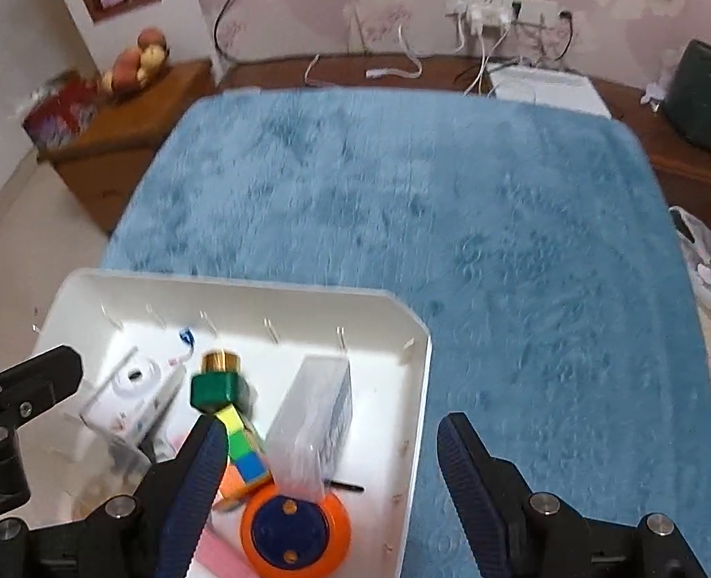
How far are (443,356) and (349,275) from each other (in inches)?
4.46

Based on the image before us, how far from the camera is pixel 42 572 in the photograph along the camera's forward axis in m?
0.050

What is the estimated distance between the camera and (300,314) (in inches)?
11.93

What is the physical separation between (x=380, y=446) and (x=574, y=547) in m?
0.246

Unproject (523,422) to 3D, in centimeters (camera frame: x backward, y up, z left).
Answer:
(-29.4, -10.1, -13.1)

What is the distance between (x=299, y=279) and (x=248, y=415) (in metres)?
0.133

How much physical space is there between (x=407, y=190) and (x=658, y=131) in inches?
40.85

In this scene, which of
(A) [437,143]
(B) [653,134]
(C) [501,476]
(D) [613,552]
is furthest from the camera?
(B) [653,134]

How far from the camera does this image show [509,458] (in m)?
0.281

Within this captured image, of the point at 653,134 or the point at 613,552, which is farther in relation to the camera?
the point at 653,134

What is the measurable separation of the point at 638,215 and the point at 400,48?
102.3cm

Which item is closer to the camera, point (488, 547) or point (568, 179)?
point (488, 547)

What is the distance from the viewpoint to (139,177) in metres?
1.036

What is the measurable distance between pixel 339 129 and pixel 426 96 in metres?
0.134

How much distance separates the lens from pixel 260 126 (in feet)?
1.696

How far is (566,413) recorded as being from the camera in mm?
293

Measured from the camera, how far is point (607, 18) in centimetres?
88.8

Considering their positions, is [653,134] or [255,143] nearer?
[255,143]

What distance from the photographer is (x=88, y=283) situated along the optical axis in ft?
1.043

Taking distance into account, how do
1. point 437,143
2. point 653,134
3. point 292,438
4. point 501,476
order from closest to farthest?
point 501,476 → point 292,438 → point 437,143 → point 653,134

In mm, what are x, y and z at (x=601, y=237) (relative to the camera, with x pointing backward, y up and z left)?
(-376, 56, -254)

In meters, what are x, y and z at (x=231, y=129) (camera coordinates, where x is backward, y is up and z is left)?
(-0.521, 0.218, 0.164)

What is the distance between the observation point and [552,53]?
41.27 inches
